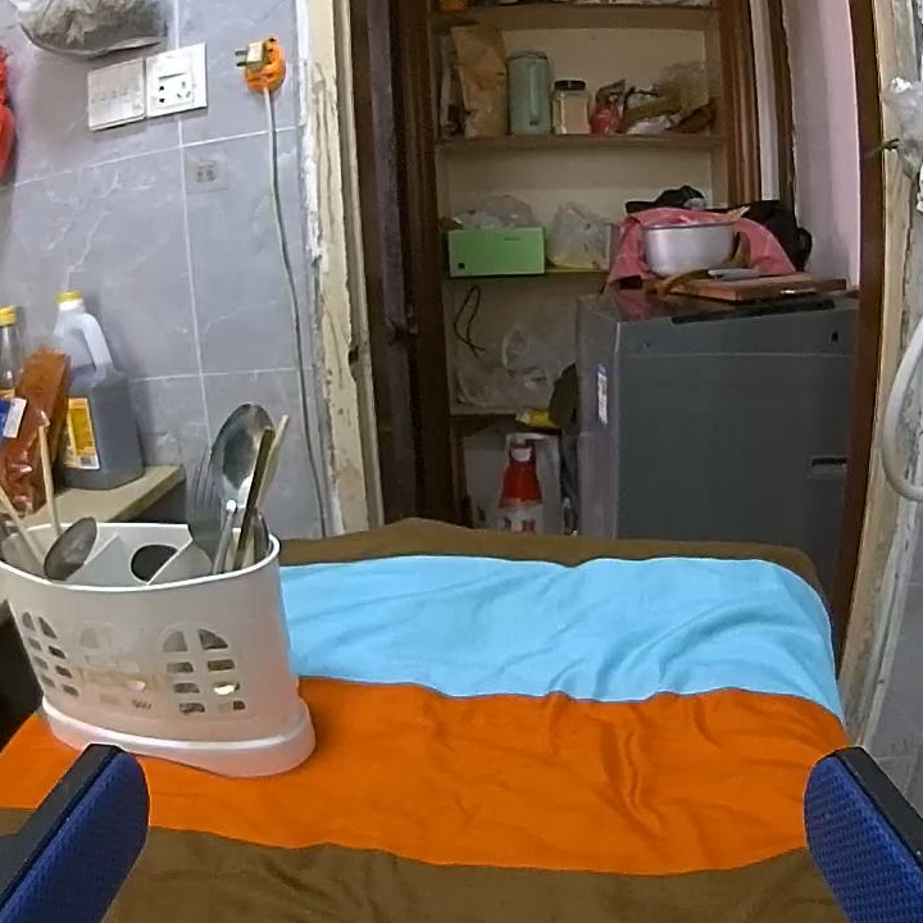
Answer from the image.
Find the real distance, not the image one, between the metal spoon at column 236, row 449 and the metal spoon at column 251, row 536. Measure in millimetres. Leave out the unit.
48
